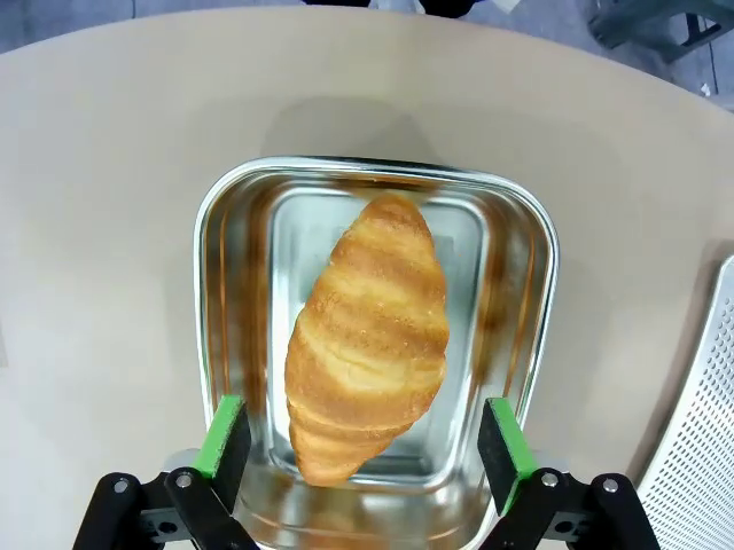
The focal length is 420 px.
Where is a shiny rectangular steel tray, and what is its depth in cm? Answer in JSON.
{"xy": [231, 206], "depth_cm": 14.8}
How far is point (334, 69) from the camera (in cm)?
16.9
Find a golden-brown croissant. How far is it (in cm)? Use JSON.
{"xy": [369, 338], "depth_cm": 15.5}
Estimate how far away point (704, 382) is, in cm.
20.4
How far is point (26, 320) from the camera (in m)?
0.215
